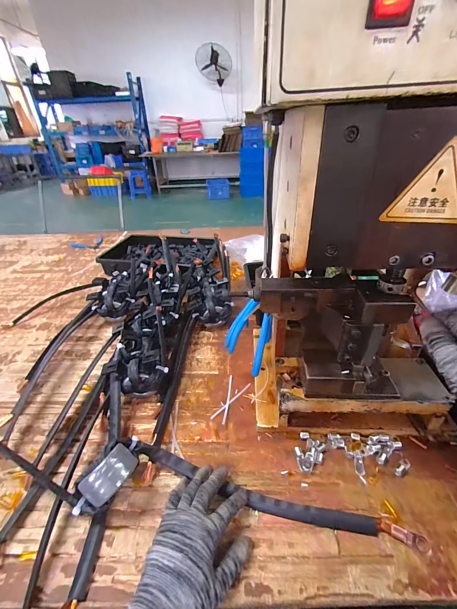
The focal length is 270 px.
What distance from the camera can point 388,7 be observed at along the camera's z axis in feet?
0.520

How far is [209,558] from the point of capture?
0.921ft

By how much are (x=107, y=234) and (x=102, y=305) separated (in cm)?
72.6

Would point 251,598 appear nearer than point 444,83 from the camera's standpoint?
No

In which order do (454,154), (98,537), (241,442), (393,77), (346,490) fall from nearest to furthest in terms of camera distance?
(393,77), (454,154), (98,537), (346,490), (241,442)

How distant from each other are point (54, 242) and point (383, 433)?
4.332 ft

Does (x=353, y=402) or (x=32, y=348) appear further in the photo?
(x=32, y=348)

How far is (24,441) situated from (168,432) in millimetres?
227

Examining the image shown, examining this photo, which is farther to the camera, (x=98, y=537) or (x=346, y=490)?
(x=346, y=490)

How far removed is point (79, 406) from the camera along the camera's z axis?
492mm

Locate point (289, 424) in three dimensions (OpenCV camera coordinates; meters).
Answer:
(0.097, 0.190, 0.434)

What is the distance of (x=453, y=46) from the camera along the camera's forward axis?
169 mm

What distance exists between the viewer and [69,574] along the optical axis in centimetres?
30.7

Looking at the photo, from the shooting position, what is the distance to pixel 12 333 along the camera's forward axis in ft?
2.201

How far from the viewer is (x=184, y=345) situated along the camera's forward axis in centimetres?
56.7

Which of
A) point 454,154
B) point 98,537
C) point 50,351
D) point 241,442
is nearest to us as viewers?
point 454,154

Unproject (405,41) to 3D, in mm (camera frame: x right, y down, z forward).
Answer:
(109, -163, 169)

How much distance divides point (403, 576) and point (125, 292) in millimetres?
677

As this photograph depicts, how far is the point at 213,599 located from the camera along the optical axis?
268 millimetres

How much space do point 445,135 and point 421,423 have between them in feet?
1.306

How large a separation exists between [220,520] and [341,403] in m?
0.215

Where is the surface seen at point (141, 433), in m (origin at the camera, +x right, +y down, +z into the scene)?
(-0.141, 0.211, 0.446)

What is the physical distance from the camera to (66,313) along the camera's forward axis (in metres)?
0.735
